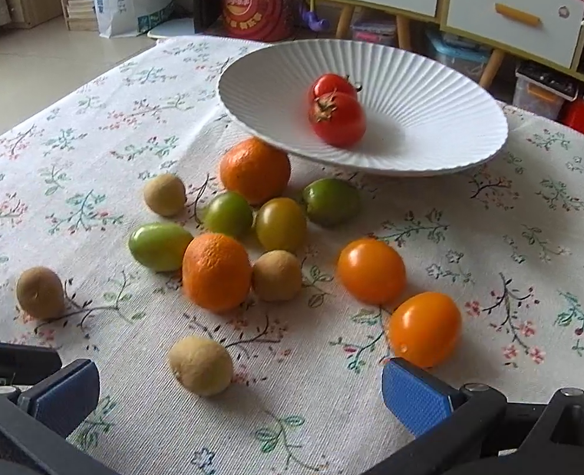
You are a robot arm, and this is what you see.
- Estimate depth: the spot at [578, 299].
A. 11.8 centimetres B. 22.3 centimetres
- B
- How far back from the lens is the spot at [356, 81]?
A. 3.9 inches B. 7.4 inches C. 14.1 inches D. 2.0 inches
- C
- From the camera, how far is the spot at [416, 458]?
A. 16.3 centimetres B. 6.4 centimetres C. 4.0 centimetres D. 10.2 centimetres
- B
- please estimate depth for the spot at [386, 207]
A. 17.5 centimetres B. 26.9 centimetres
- B
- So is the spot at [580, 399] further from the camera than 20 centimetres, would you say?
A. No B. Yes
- A
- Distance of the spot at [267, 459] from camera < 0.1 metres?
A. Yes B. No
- B
